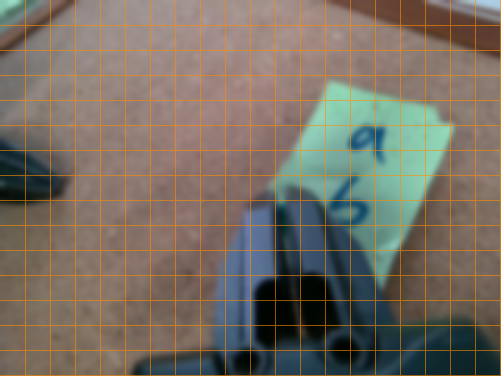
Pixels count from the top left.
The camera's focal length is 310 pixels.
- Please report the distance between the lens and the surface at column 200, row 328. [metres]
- 0.107 m
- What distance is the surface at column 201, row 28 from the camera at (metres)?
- 0.180 m
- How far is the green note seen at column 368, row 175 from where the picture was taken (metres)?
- 0.123 m
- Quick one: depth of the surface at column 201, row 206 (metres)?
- 0.128 m
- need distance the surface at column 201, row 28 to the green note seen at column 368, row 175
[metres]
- 0.130 m
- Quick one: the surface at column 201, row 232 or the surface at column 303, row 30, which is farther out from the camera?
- The surface at column 303, row 30
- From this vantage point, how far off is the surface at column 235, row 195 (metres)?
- 0.128 m
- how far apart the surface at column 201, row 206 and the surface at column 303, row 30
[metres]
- 0.113 m
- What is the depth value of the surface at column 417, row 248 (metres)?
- 0.110 m
